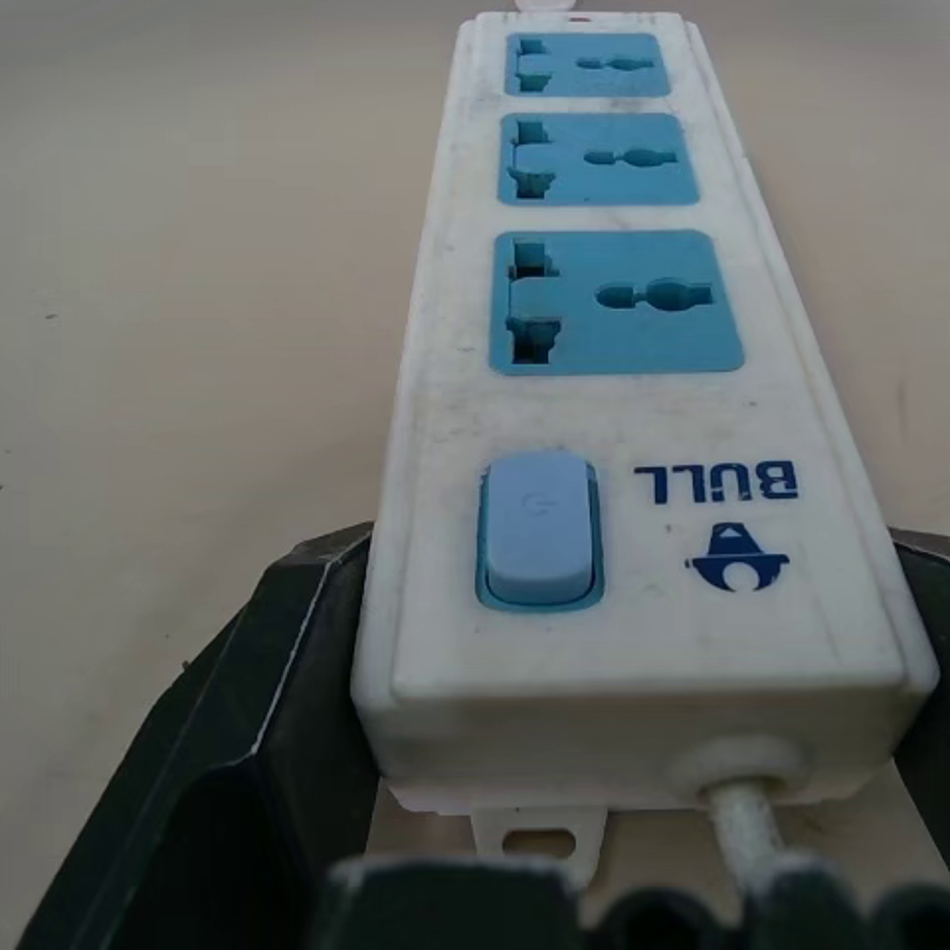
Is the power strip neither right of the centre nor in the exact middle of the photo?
No
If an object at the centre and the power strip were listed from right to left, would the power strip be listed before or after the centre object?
Before
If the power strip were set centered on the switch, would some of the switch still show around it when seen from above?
No
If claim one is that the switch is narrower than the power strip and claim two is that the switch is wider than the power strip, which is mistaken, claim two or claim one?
Claim two
